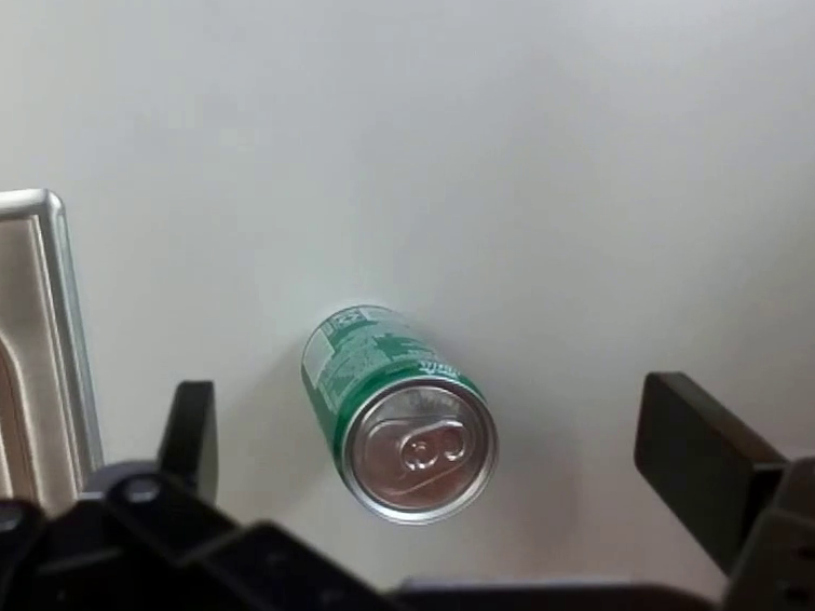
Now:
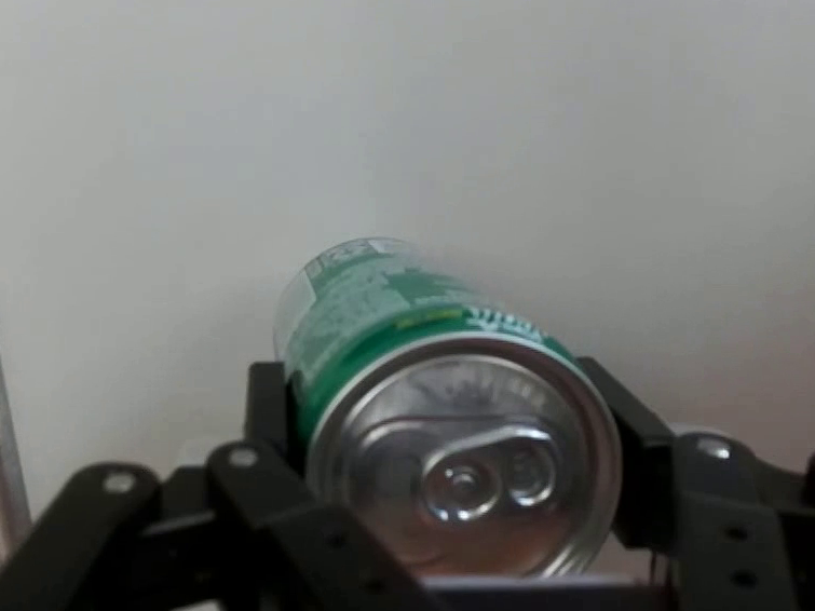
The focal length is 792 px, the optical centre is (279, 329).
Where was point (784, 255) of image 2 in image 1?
[644, 360]
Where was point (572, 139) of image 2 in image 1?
[492, 285]
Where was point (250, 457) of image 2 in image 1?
on the gripper
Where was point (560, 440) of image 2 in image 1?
moved
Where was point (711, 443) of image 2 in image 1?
on the gripper
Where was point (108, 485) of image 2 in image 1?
on the gripper
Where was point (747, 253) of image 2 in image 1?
[618, 359]
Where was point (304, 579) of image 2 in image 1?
on the gripper
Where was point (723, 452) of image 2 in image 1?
on the gripper
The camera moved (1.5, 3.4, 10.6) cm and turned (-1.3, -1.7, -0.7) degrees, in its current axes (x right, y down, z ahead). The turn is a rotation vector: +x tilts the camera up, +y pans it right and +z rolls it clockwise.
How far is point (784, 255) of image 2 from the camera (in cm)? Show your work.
Same point in image 1: (644, 360)
Lens distortion: small
Corrected for the turn = (644, 360) rotated by (1.3, 1.7, 0.7) degrees = (672, 347)
Shift in x = 672 - 784 = -112 px
Pixels from centre = 672 - 279 = 393 px
Depth = (focal length * move right - pixels from centre * move ahead) / shift = (792 * 1.5 - 393 * 10.6) / (-112) = (1188 - 4165.8) / (-112) = -2977.8 / (-112) = 26.6 cm
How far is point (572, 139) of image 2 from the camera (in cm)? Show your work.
Same point in image 1: (492, 285)
Lens distortion: small
Corrected for the turn = (492, 285) rotated by (1.3, 1.7, 0.7) degrees = (518, 269)
Shift in y = 269 - 139 = 130 px
Pixels from centre = 269 - 329 = -60 px
Depth = (focal length * move down - pixels from centre * move ahead) / shift = (792 * 3.4 - (-60) * 10.6) / 130 = (2692.8 - (-636)) / 130 = 3328.8 / 130 = 25.6 cm
